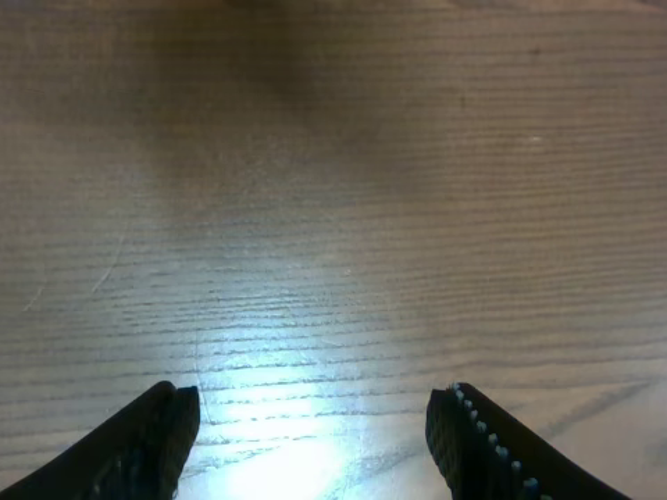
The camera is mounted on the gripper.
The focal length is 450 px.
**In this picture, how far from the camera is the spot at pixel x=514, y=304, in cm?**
21cm

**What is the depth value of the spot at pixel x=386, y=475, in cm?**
22cm

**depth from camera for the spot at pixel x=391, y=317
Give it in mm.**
201mm

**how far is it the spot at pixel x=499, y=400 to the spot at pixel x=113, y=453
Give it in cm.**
20cm

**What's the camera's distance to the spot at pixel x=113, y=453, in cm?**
6cm

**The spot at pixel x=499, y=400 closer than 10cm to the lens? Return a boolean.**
false

